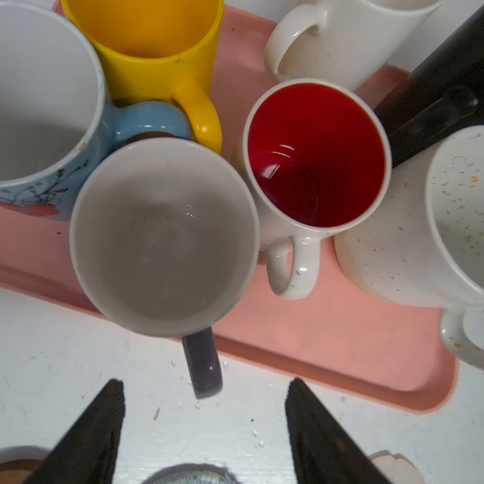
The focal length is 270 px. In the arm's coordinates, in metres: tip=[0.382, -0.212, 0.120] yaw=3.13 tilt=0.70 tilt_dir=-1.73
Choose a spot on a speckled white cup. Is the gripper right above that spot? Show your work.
Speckled white cup: at (472, 237)
Where the gripper would land: (192, 370)
Offset right in the image ~ 0.193 m
Offset up in the image ~ 0.067 m
Image right, in the arm's axes = (cos(yaw), sin(yaw)) = (cos(3.13), sin(3.13)) = (-1.000, 0.012)
Image up, in the arm's axes = (-sin(yaw), cos(yaw)) = (-0.012, -1.000)
Move = offset right * image right + offset up * image up = 0.193 * (-1.000, 0.012) + 0.067 * (-0.012, -1.000) = (-0.194, -0.065) m
Goal = tip + move = (0.382, -0.212) + (-0.194, -0.065) = (0.188, -0.277) m
Distance to move = sqrt((-0.194)**2 + (-0.065)**2) = 0.205 m
Lined up (within 0.02 m)? 0.205 >= 0.02, so no
